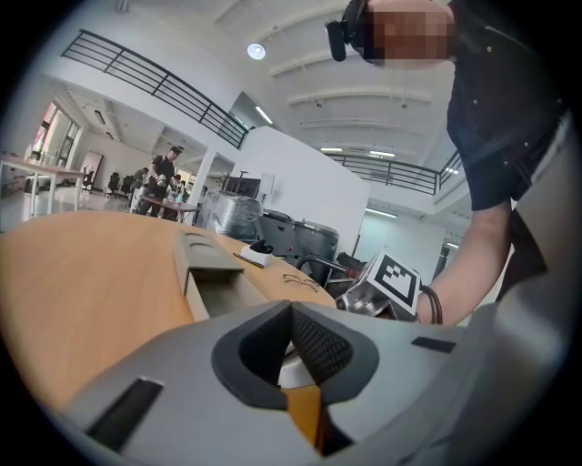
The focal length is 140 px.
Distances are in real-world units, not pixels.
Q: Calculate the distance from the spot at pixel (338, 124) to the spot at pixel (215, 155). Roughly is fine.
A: around 5.9 metres
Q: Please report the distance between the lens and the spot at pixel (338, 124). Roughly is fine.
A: around 5.7 metres
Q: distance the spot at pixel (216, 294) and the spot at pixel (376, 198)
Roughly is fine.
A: around 4.7 metres
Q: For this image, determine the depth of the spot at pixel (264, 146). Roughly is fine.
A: around 4.1 metres
